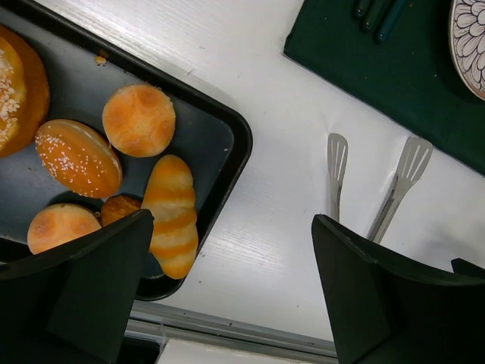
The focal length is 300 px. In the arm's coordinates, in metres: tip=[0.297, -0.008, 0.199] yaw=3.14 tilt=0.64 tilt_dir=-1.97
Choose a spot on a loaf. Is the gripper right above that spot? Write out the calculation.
Loaf: at (19, 91)
Going straight down, the gripper lands at: (190, 150)
Offset right in the image ≈ -0.124 m
Offset up in the image ≈ 0.061 m
Image right, in the arm's axes = (cos(yaw), sin(yaw)) = (cos(3.14), sin(3.14)) = (-1.000, 0.002)
Image up, in the arm's axes = (-sin(yaw), cos(yaw)) = (-0.002, -1.000)
Move = offset right × image right + offset up × image up = -0.124 × (-1.000, 0.002) + 0.061 × (-0.002, -1.000) = (0.124, -0.061) m
Goal = tip + move = (0.297, -0.008) + (0.124, -0.061) = (0.421, -0.069) m
Distance to move = √(0.124² + (-0.061)²) = 0.138 m
Lined up (within 0.02 m)? 0.138 ≥ 0.02, so no
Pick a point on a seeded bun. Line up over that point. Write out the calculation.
Seeded bun: at (78, 157)
Going straight down, the gripper lands at: (190, 150)
Offset right in the image ≈ -0.101 m
Offset up in the image ≈ 0.007 m, after correcting for the viewing angle (in raw pixels, the point is below the landing spot)
Image right, in the arm's axes = (cos(yaw), sin(yaw)) = (cos(3.14), sin(3.14)) = (-1.000, 0.002)
Image up, in the arm's axes = (-sin(yaw), cos(yaw)) = (-0.002, -1.000)
Move = offset right × image right + offset up × image up = -0.101 × (-1.000, 0.002) + 0.007 × (-0.002, -1.000) = (0.101, -0.007) m
Goal = tip + move = (0.297, -0.008) + (0.101, -0.007) = (0.398, -0.015) m
Distance to move = √(0.101² + (-0.007)²) = 0.101 m
Lined up already (within 0.02 m)? 0.101 ≥ 0.02, so no
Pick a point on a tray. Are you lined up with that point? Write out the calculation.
Tray: at (208, 140)
Going straight down, the gripper lands at: (190, 150)
Offset right in the image ≈ 0.020 m
Offset up in the image ≈ 0.010 m
Image right, in the arm's axes = (cos(yaw), sin(yaw)) = (cos(3.14), sin(3.14)) = (-1.000, 0.002)
Image up, in the arm's axes = (-sin(yaw), cos(yaw)) = (-0.002, -1.000)
Move = offset right × image right + offset up × image up = 0.020 × (-1.000, 0.002) + 0.010 × (-0.002, -1.000) = (-0.020, -0.010) m
Goal = tip + move = (0.297, -0.008) + (-0.020, -0.010) = (0.277, -0.018) m
Distance to move = √((-0.020)² + (-0.010)²) = 0.022 m
Lined up (within 0.02 m)? 0.022 ≥ 0.02, so no
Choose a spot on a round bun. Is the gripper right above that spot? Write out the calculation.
Round bun: at (139, 120)
Going straight down, the gripper lands at: (190, 150)
Offset right in the image ≈ -0.048 m
Offset up in the image ≈ 0.037 m
Image right, in the arm's axes = (cos(yaw), sin(yaw)) = (cos(3.14), sin(3.14)) = (-1.000, 0.002)
Image up, in the arm's axes = (-sin(yaw), cos(yaw)) = (-0.002, -1.000)
Move = offset right × image right + offset up × image up = -0.048 × (-1.000, 0.002) + 0.037 × (-0.002, -1.000) = (0.048, -0.037) m
Goal = tip + move = (0.297, -0.008) + (0.048, -0.037) = (0.345, -0.045) m
Distance to move = √(0.048² + (-0.037)²) = 0.061 m
Lined up (within 0.02 m)? 0.061 ≥ 0.02, so no
